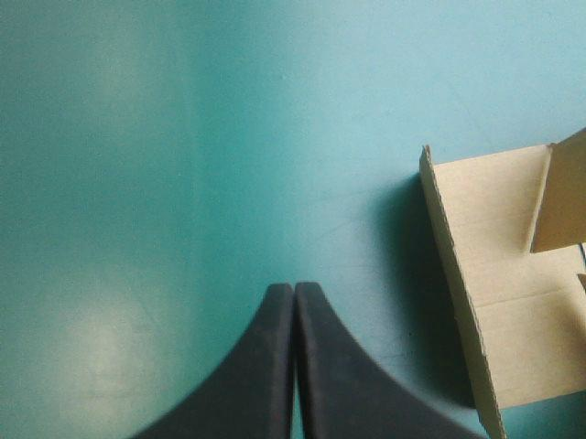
Taking depth into account, what's the distance between the point at (143, 205) and the point at (514, 351) in cm?

28.9 cm

Range to the point at (59, 265) in cm?

33.6 cm

What's the distance from my viewpoint to the point at (514, 351) in cm?

32.2 cm

The point at (418, 108) — depth in cm?

36.2 cm

How far back from the lens is the point at (143, 205) in cm?

34.6 cm

what is distance of the point at (109, 393) to the camera
Report lengths in cm.

31.8 cm

How far does the point at (233, 250) lie from the point of view of this shot in cm?

33.9 cm

Estimate depth: the point at (402, 178). Report lengths in cm.

35.0 cm

